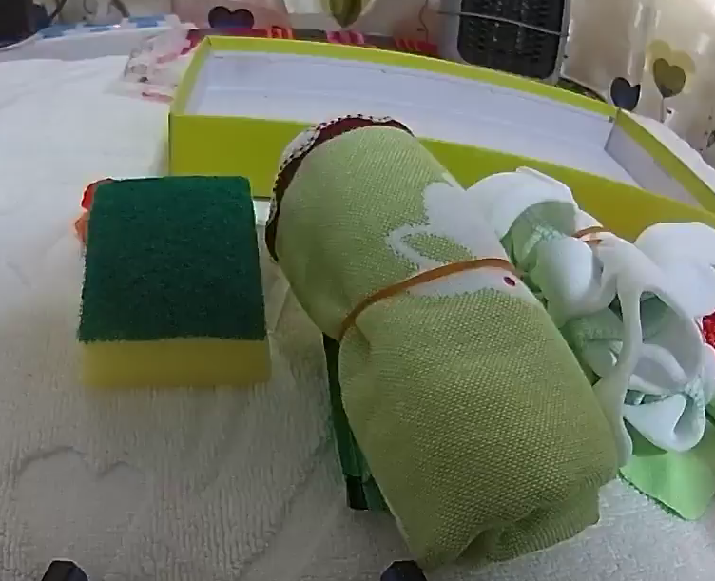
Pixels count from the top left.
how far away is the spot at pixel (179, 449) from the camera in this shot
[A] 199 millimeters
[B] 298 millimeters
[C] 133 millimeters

C

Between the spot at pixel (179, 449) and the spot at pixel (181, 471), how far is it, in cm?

0.7 centimeters.

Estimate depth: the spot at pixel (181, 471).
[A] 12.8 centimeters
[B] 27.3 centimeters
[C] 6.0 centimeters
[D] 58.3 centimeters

A

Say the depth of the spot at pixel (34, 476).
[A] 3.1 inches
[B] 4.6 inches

B

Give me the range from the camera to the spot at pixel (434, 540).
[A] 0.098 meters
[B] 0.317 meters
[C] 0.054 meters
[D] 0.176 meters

A

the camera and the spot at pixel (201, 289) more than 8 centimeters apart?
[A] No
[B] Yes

B

